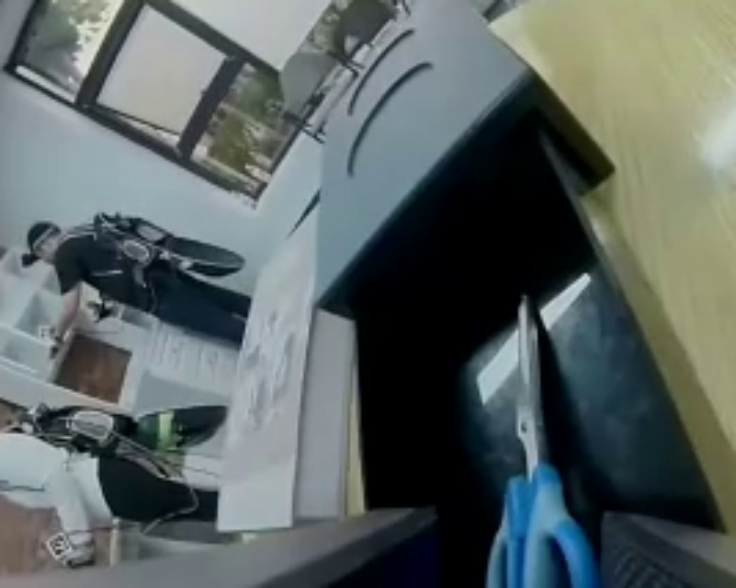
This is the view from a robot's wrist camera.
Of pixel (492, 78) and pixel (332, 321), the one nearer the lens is pixel (492, 78).
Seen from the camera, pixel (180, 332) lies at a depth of 8.4 feet.
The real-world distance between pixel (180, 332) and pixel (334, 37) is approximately 6.3 feet.
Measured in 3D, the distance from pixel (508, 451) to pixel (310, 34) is 10.6 feet.
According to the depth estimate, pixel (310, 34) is 9.1 feet from the camera.
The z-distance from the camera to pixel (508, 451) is 0.5 feet.
